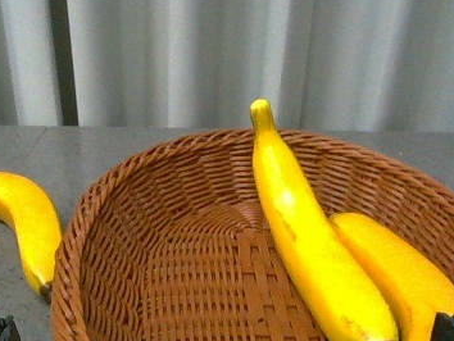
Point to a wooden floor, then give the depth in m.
not in this picture
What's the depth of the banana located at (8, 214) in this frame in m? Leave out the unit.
0.401
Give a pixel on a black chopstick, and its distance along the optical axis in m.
not in this picture
